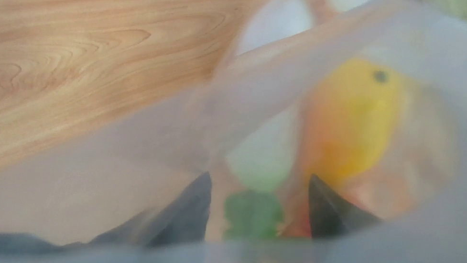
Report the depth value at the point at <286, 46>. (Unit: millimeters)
roughly 263mm
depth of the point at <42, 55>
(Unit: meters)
roughly 0.225m
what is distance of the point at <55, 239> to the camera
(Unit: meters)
roughly 0.227m
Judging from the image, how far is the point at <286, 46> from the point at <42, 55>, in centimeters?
roughly 18.1cm
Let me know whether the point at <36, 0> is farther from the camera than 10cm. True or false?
true
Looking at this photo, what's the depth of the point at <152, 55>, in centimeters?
roughly 24.6cm
